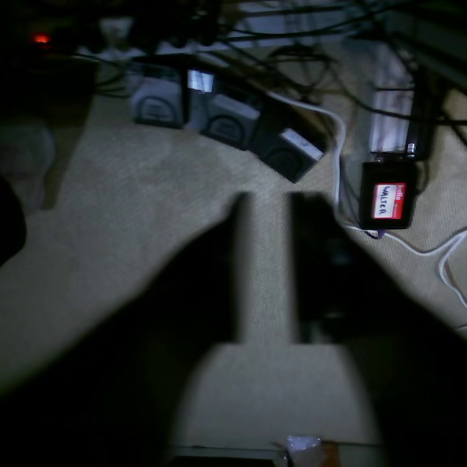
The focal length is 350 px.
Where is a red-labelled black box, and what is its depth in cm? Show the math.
Location: (390, 202)
Edge pixels: (388, 161), (388, 229)
Size in the image = 229 − 161 = 68 px
Actual size ≈ 12.7 cm
Depth = focal length × actual size / size in the image = 350 × 12.7 / 68 = 65.4 cm
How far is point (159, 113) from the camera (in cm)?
60.7
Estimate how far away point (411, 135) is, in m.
0.578
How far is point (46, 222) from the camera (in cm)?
77.0
